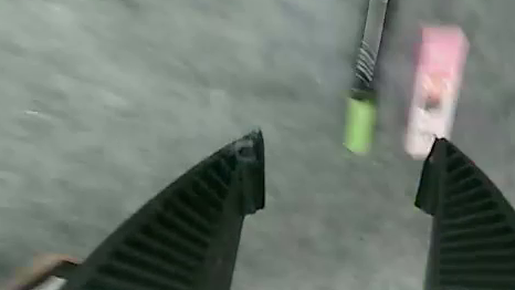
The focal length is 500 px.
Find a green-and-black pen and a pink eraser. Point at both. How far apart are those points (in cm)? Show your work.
Green-and-black pen: pixel (374, 17), depth ≈ 21.9 cm
Pink eraser: pixel (433, 87), depth ≈ 21.5 cm
Difference in the image plane ≈ 4.0 cm
Depth difference = 21.9 - 21.5 = 0.4 cm
Distance = sqrt(difference in the image plane^2 + depth difference^2) = sqrt(4.0^2 + 0.4^2) = 4.0 cm
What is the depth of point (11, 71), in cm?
22.1
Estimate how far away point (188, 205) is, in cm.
10.2
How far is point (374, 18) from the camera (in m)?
0.22
